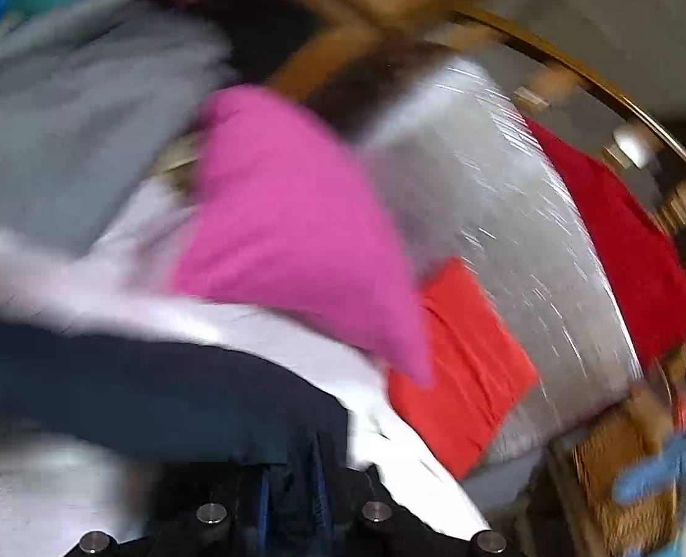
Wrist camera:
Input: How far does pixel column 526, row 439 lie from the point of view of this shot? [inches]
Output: 37.3
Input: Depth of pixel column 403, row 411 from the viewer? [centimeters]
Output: 68.7
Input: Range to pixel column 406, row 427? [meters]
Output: 0.628
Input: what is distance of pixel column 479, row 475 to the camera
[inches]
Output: 41.1
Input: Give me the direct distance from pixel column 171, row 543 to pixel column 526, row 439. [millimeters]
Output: 1143
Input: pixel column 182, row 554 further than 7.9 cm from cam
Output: no
